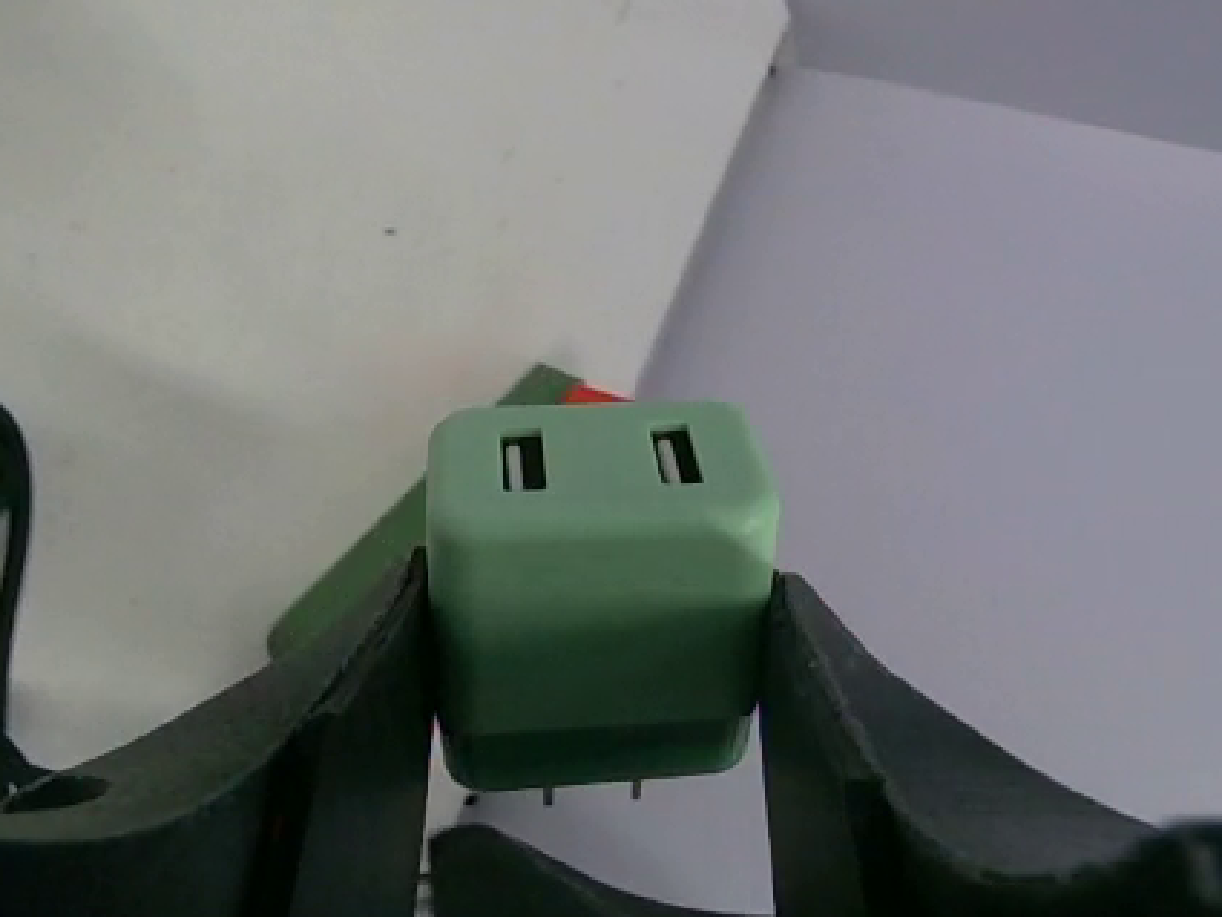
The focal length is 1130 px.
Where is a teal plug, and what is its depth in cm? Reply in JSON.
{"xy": [596, 533], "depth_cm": 12.2}
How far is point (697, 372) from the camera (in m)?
0.918
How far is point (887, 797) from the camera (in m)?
0.075
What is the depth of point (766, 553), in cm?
12.9
